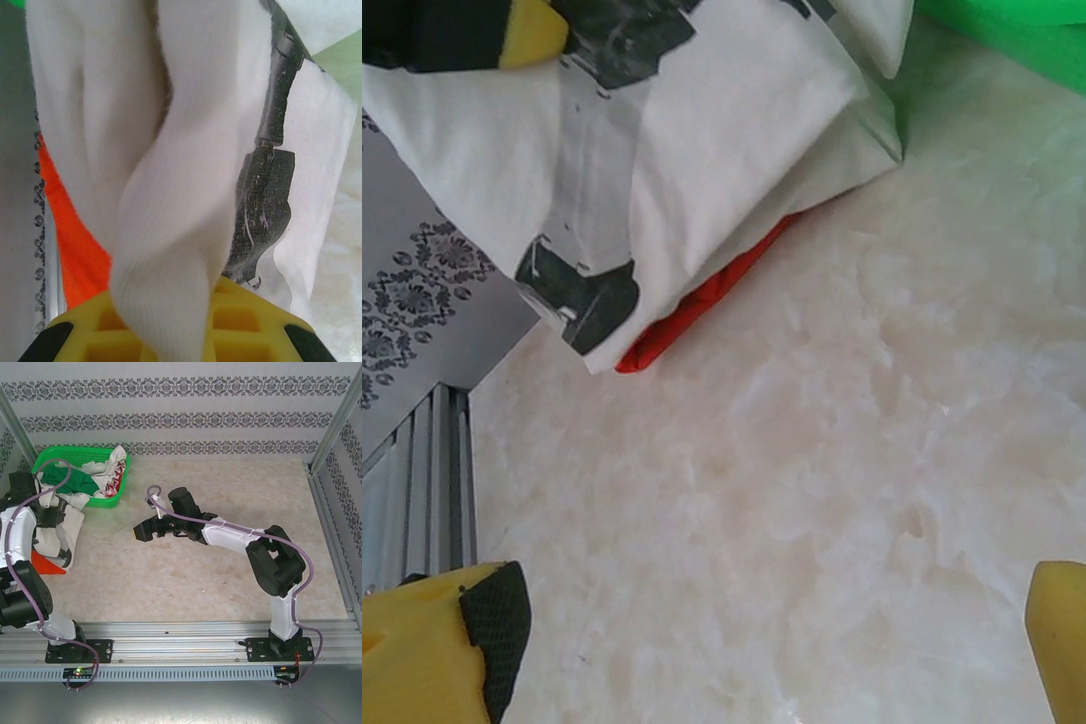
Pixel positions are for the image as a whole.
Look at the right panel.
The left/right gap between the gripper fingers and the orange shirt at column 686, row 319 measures 0.055 metres left.
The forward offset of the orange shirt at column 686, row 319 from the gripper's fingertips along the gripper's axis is 0.288 metres.
